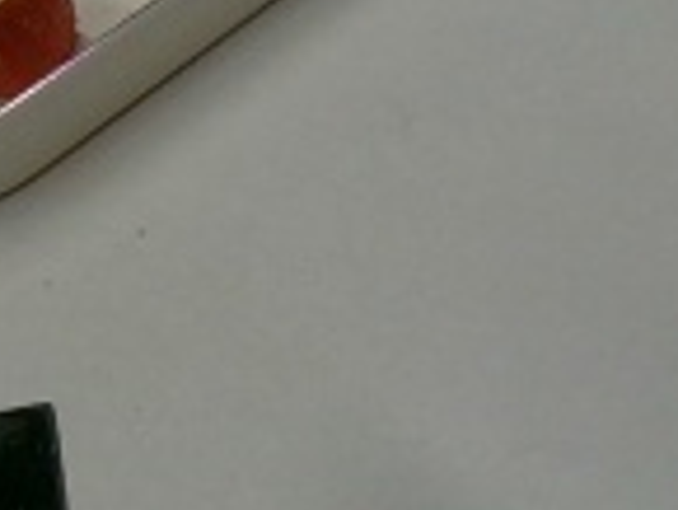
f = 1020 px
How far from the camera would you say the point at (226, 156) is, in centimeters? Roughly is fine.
20
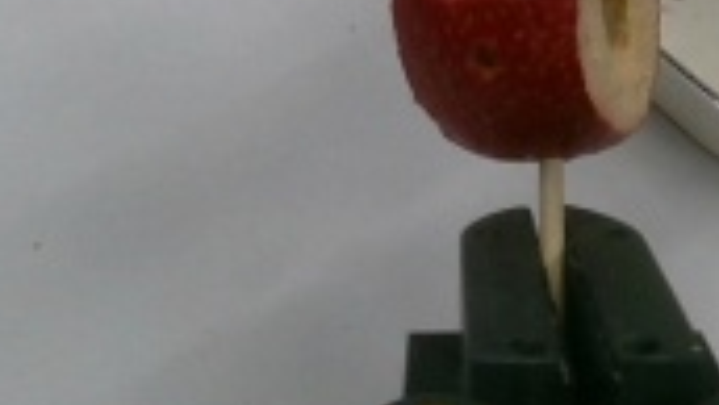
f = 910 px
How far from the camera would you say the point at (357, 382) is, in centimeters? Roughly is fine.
14
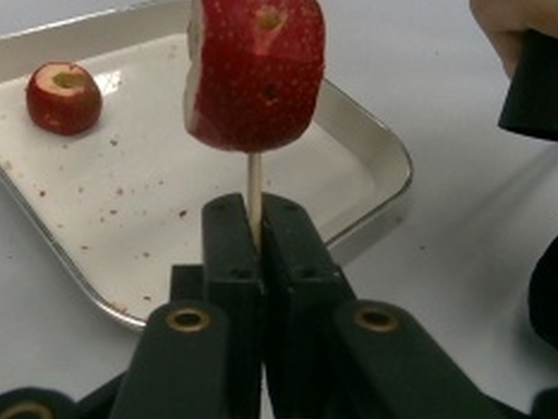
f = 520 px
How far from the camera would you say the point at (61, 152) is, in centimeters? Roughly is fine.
19
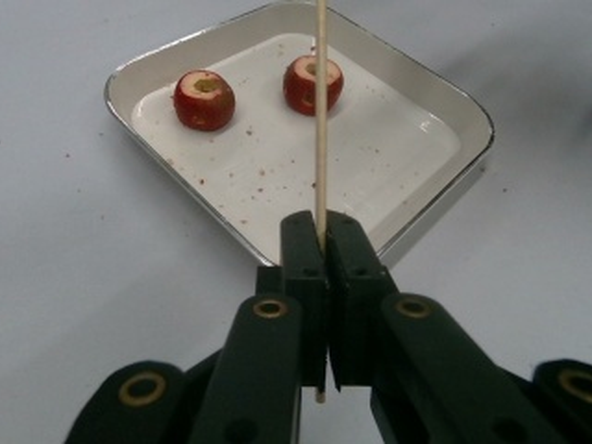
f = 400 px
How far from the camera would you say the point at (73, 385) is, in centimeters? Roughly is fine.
13
